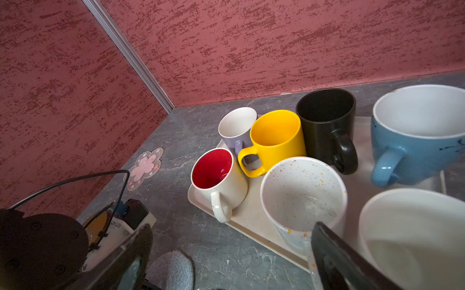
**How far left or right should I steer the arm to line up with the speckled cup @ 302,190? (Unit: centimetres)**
11.5 cm right, more or less.

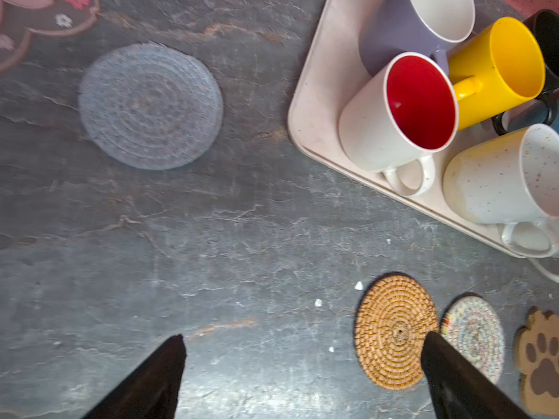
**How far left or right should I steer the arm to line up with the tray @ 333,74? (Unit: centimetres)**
3.8 cm right, more or less.

